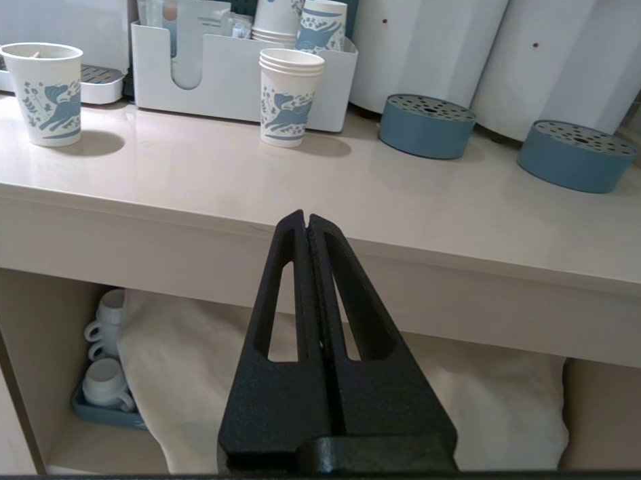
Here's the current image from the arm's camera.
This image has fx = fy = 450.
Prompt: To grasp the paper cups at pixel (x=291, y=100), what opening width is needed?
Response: Approximately 6.3 centimeters.

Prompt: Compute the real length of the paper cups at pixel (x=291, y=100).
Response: Best guess, 11.3 centimeters.

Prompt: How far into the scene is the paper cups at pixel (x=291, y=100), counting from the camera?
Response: Roughly 50.3 centimeters.

